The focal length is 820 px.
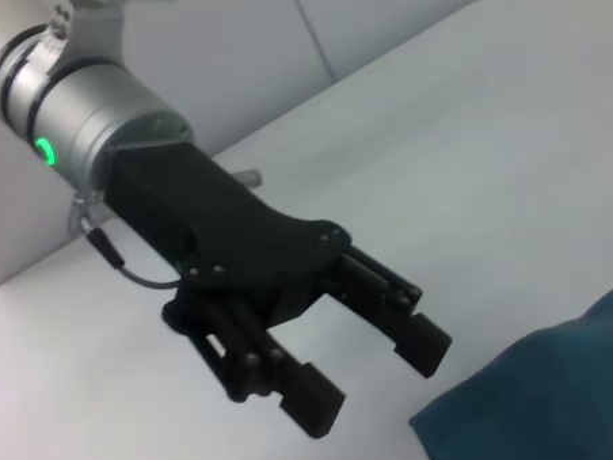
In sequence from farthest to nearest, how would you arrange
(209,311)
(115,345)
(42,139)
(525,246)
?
(115,345), (525,246), (42,139), (209,311)

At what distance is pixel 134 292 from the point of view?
2.077ft

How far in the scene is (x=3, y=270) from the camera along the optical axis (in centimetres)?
75.3

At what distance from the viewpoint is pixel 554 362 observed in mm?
339

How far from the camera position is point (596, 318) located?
0.379 metres

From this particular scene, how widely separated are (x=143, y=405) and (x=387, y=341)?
162mm

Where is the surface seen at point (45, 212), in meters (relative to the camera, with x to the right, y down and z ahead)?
(-0.234, -0.016, 0.743)

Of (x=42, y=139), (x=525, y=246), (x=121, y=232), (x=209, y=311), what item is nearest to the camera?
(x=209, y=311)

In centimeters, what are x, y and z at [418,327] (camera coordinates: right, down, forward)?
(4.3, 3.8, 31.7)

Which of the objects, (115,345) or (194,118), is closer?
(115,345)

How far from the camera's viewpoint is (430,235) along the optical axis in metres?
0.520

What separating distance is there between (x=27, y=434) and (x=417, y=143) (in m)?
0.342

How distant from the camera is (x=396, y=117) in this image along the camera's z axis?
67.4 cm

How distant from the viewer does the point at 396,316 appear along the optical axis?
1.047 feet

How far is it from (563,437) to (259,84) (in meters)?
0.516

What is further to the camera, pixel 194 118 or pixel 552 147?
pixel 194 118

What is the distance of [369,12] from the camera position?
777 mm

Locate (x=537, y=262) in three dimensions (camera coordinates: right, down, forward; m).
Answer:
(0.128, 0.018, 0.455)

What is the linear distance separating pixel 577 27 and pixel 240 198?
438 mm

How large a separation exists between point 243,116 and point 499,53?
0.241 meters

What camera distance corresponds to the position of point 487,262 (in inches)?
18.63

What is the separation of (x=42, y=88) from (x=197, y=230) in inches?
4.51

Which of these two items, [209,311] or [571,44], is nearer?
[209,311]
